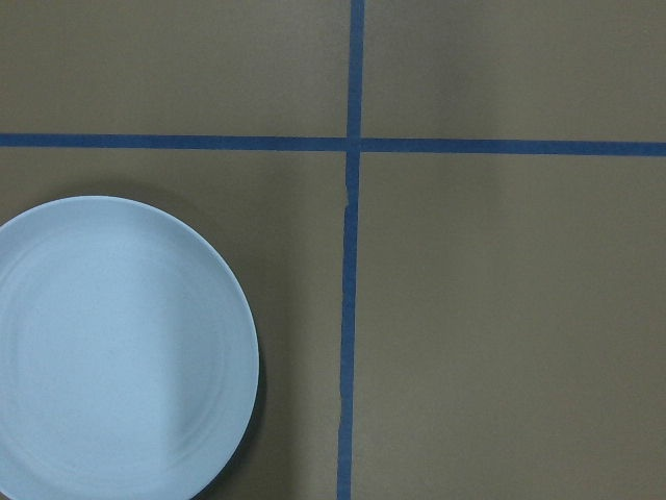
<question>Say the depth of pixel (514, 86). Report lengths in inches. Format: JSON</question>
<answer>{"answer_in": 13.7}</answer>
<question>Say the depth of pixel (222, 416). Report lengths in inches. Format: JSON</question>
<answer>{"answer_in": 13.6}</answer>
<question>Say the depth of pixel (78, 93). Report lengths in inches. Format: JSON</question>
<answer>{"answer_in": 14.2}</answer>
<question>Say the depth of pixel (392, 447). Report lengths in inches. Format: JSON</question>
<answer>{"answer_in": 13.8}</answer>
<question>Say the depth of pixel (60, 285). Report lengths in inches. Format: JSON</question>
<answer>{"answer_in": 14.1}</answer>
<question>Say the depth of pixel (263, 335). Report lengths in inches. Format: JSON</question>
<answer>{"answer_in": 14.0}</answer>
